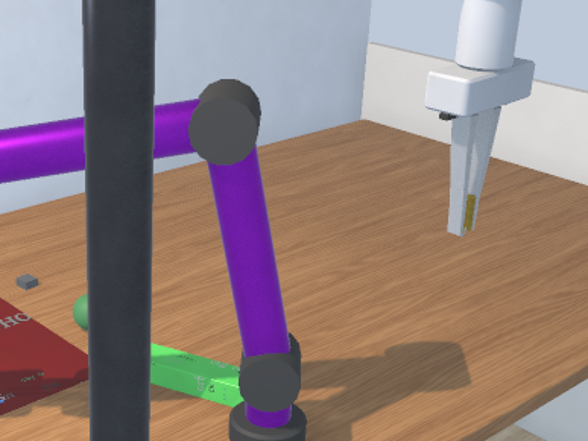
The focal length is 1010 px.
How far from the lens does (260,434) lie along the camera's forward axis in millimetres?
1210

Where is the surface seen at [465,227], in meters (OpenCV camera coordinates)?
(0.159, 0.007, 0.961)

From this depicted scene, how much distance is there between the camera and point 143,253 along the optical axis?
2.898 feet

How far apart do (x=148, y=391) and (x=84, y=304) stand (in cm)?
55.3

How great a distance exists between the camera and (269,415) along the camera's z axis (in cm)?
121.8

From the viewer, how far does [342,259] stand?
5.903 feet

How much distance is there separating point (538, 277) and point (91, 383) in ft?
3.40

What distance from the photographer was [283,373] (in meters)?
1.18

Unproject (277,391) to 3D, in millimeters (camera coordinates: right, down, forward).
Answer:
(-19, 203, 1191)

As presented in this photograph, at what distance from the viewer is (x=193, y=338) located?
1.50 m

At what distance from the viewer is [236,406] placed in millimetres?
1264

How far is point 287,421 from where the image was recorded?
123.8 cm
